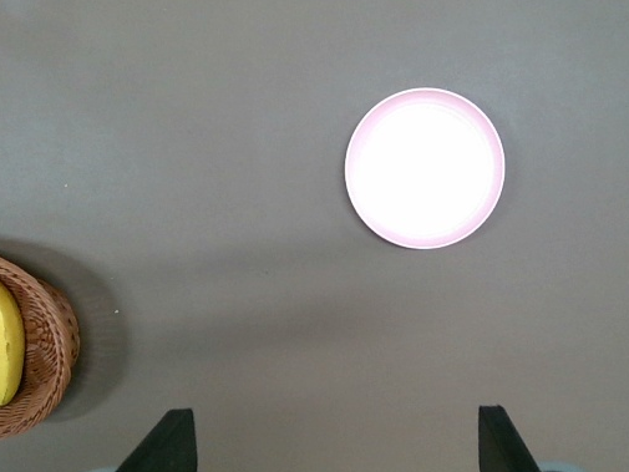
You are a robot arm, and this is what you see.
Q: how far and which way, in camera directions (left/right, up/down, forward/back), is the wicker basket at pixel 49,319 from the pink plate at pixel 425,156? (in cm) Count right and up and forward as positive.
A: (-46.3, -20.3, -2.4)
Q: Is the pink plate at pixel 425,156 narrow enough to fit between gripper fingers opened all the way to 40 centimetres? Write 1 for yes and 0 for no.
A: 1
